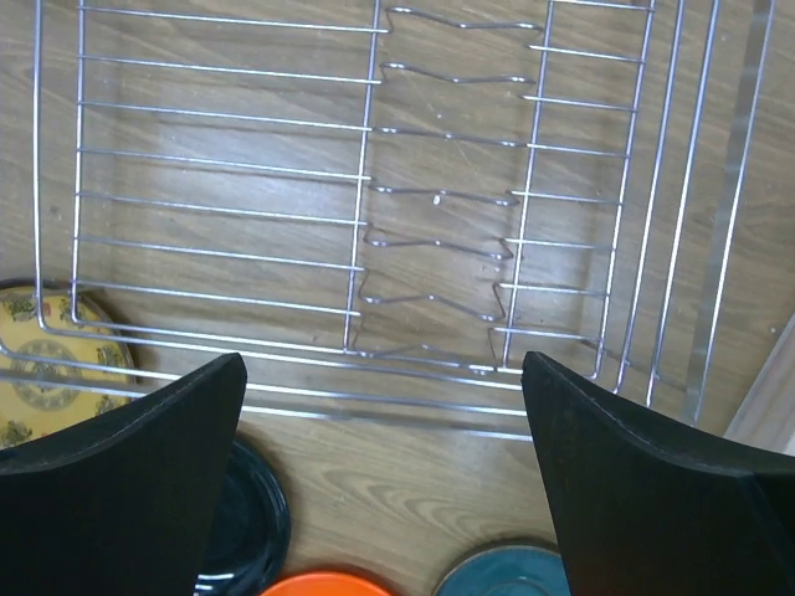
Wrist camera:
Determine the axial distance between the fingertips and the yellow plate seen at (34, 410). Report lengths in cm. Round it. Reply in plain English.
Along the tool axis, the yellow plate seen at (34, 410) sits beyond the tool tip by 9 centimeters.
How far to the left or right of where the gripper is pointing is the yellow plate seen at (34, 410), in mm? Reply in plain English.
Taken left-right from the claw, the yellow plate seen at (34, 410) is located 275 millimeters left.
